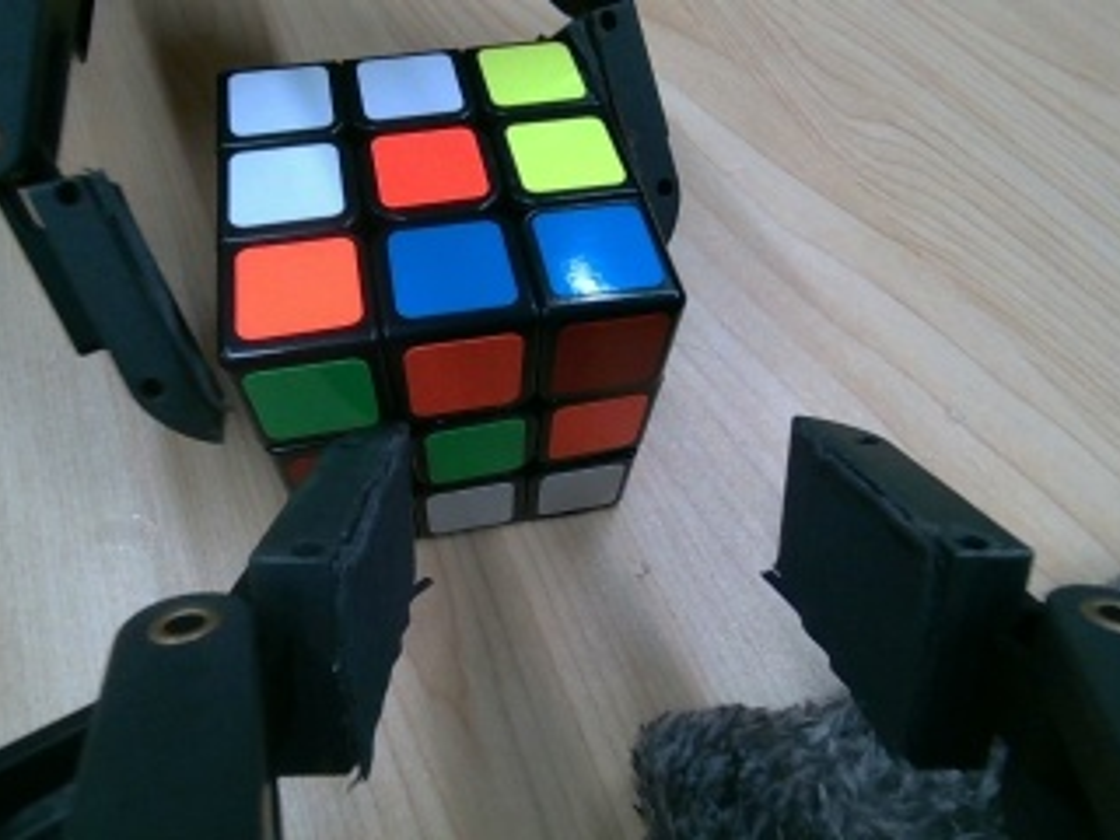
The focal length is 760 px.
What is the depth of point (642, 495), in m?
0.14
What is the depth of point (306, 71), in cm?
9.9
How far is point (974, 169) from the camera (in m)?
0.20
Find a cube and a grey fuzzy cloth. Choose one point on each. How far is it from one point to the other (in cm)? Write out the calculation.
Cube: at (456, 295), depth ~ 8.2 cm
Grey fuzzy cloth: at (750, 771), depth ~ 9.7 cm
Offset in the image plane ~ 6.9 cm
Depth offset = 9.7 - 8.2 = 1.5 cm
Distance = sqrt(offset in the image plane**2 + depth offset**2) = sqrt(6.9**2 + 1.5**2) = 7.1 cm
